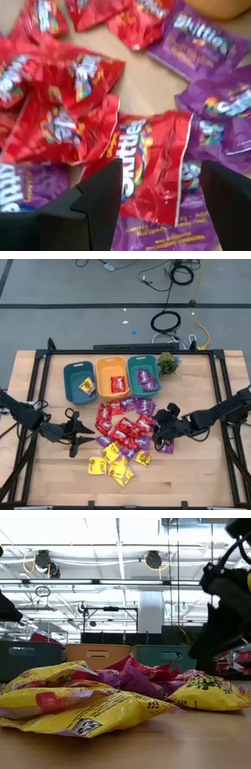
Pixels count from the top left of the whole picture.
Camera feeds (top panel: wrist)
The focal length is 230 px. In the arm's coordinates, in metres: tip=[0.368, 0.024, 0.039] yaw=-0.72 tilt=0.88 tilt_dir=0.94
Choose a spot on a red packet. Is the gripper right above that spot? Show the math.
Red packet: pixel (149, 164)
Where the gripper would land: (165, 176)
Offset right in the picture: about -0.010 m
Offset up in the picture: about 0.008 m
Picture right, in the arm's axes = (cos(yaw), sin(yaw)) = (cos(-0.72), sin(-0.72)) = (0.752, -0.659)
Picture up, in the arm's axes = (-sin(yaw), cos(yaw)) = (0.659, 0.752)
Move = offset right * picture right + offset up * picture up = -0.010 * (0.752, -0.659) + 0.008 * (0.659, 0.752) = (-0.002, 0.013) m
Target = tip + move = (0.368, 0.024) + (-0.002, 0.013) = (0.366, 0.037) m
Distance to move = sqrt((-0.002)^2 + 0.013^2) = 0.013 m
Lined up (within 0.02 m)? 0.013 < 0.02, so yes
